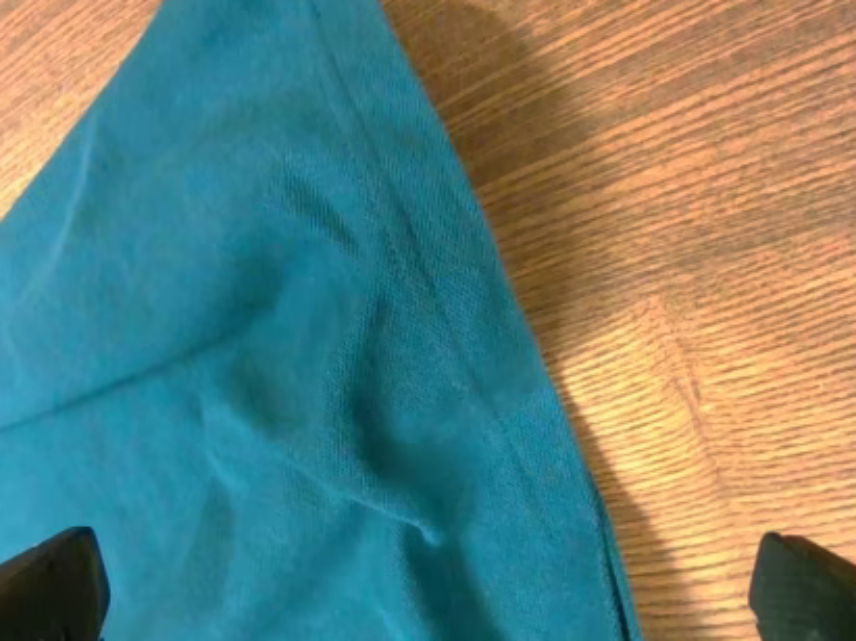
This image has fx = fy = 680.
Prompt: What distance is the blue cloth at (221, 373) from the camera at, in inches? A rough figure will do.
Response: 9 inches.

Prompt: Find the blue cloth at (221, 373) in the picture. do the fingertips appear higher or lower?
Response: Lower.

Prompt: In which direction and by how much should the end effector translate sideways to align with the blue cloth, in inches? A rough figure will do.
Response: 3 inches to the left.

